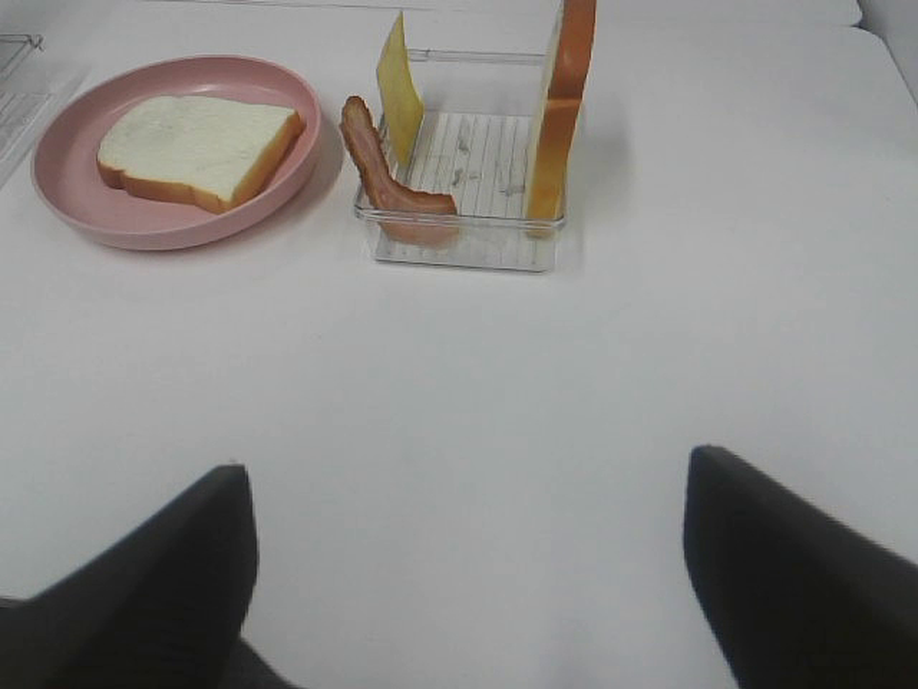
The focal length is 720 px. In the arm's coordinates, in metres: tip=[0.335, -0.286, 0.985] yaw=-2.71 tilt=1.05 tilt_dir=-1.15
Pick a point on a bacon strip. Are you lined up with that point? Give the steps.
Bacon strip: pixel (387, 193)
Going straight down, the gripper lands: below the picture
Offset right in the picture: about -0.035 m
Offset up in the picture: about 0.304 m
Picture right, in the arm's axes = (cos(yaw), sin(yaw)) = (cos(-2.71), sin(-2.71)) = (-0.908, -0.418)
Picture up, in the arm's axes = (-sin(yaw), cos(yaw)) = (0.418, -0.908)
Move = offset right * picture right + offset up * picture up = -0.035 * (-0.908, -0.418) + 0.304 * (0.418, -0.908) = (0.159, -0.261) m
Target = tip + move = (0.335, -0.286) + (0.159, -0.261) = (0.494, -0.547) m
Length of the move = sqrt(0.159^2 + (-0.261)^2) = 0.306 m
Lined up (within 0.02 m)? 0.306 >= 0.02, so no
